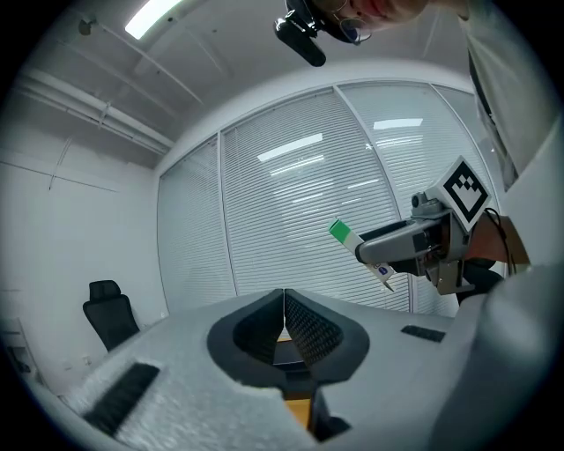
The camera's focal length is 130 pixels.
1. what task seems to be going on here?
someone seems to be using a hand-held gripper to pick up or move a small item.
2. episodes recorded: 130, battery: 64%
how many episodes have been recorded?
130 episodes have been recorded.
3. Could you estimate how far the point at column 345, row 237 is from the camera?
~15.2 cm
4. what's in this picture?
a fisheye view from a gripper over a pale surface, with another gripper holding a white and green object, a person leaning in at the top, and big windows with blinds behind.
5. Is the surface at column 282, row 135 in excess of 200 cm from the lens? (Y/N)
N
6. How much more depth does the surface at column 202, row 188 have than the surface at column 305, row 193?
~26.6 cm
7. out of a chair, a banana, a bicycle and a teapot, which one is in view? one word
chair
